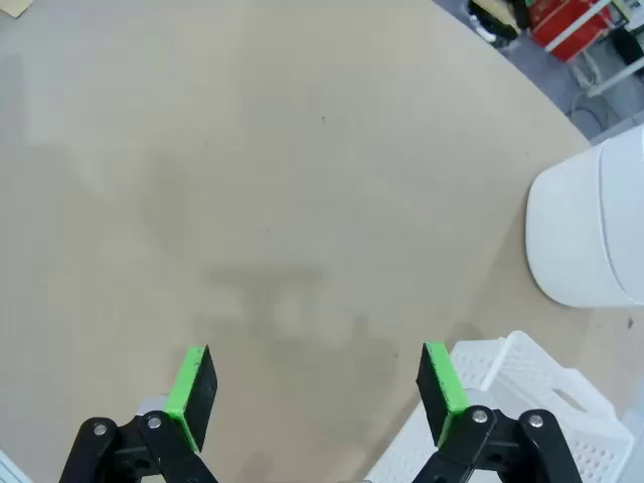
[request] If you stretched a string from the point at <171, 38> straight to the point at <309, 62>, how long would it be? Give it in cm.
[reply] ~12.3 cm
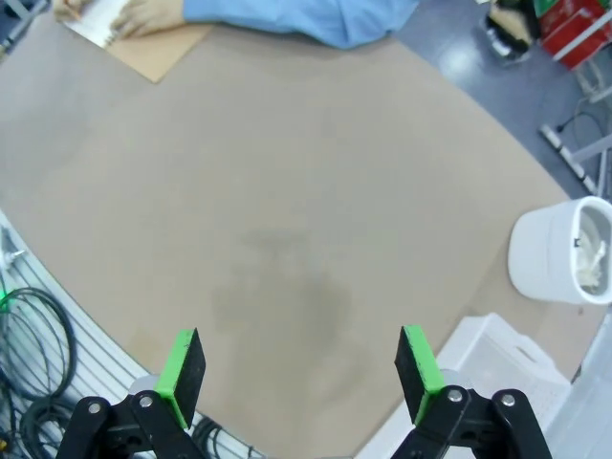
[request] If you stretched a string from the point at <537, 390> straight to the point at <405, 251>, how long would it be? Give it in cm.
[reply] ~31.2 cm
